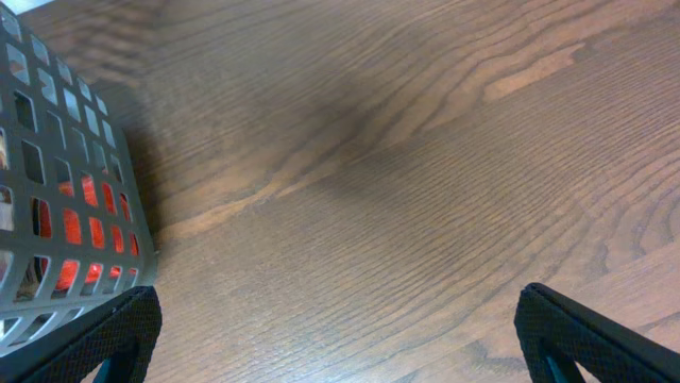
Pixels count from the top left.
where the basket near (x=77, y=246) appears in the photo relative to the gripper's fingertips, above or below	Above
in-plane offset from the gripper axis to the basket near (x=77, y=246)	Left by 15.4cm; down by 4.3cm
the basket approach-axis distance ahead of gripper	9.7cm
